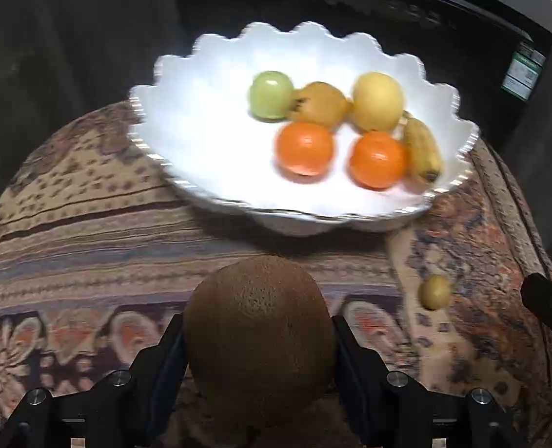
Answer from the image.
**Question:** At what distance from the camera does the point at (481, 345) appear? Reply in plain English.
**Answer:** The point at (481, 345) lies at roughly 16.2 cm from the camera.

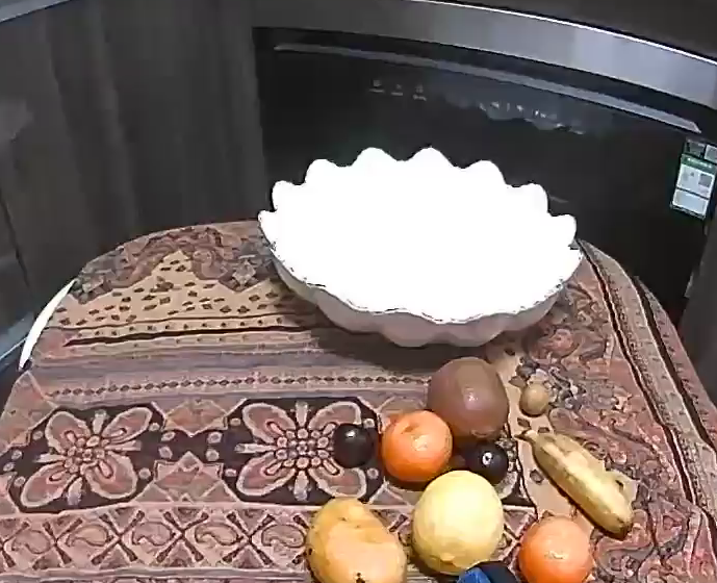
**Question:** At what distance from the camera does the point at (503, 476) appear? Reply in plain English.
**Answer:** The point at (503, 476) lies at roughly 41.2 cm from the camera.

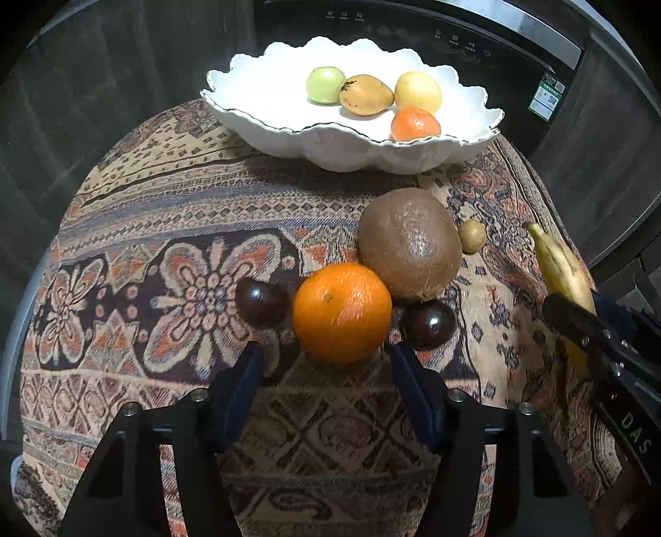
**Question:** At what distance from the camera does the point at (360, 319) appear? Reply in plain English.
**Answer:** The point at (360, 319) lies at roughly 10.4 cm from the camera.

